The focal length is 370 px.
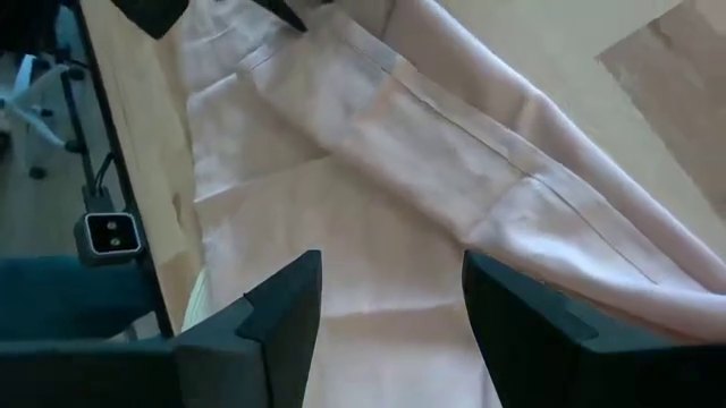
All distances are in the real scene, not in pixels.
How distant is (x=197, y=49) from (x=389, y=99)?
0.718 feet

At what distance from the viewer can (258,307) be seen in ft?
0.23

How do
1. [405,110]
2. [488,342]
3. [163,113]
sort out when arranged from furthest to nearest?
[163,113], [405,110], [488,342]

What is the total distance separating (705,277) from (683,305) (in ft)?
0.05

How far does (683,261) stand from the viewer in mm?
178

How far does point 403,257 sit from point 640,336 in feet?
0.60

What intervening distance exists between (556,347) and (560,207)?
16.0cm

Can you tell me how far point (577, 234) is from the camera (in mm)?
199

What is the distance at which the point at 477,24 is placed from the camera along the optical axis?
0.754ft

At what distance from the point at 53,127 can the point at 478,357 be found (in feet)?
8.66

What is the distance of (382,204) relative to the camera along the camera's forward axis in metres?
0.25

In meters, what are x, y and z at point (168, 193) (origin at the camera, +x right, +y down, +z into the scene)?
(-0.194, -0.012, 0.365)

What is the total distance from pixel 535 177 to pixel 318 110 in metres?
0.16

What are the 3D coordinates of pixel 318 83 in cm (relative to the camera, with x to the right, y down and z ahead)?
(-3.6, -9.5, 28.6)

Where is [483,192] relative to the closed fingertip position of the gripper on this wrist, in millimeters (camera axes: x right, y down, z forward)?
(61, -27, 113)

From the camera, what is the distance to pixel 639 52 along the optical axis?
19.0cm

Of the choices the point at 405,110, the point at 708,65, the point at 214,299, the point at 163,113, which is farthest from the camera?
the point at 163,113

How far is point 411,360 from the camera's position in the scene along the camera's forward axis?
238 mm

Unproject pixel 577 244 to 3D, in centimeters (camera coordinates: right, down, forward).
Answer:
(11.6, 2.1, 19.8)

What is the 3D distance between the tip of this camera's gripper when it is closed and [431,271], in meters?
0.13

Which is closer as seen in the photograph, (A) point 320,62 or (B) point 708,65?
(B) point 708,65

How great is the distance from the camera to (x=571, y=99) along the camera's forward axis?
20.4 cm

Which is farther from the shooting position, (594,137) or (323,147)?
(323,147)

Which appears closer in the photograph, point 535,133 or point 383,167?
point 535,133

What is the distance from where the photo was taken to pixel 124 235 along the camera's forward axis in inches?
14.22

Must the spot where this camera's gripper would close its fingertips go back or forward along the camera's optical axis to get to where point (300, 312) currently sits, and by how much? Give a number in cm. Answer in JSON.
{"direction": "back", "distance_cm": 3.2}

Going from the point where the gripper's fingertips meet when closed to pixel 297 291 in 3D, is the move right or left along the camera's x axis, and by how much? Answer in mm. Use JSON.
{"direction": "left", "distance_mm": 24}
